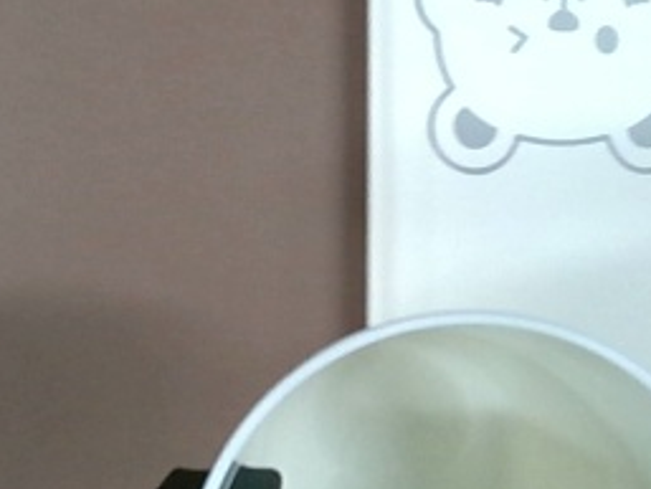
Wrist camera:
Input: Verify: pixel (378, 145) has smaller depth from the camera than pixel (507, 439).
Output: No.
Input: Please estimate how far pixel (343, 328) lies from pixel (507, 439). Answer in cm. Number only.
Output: 13.7
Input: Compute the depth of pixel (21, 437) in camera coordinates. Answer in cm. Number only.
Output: 32.7
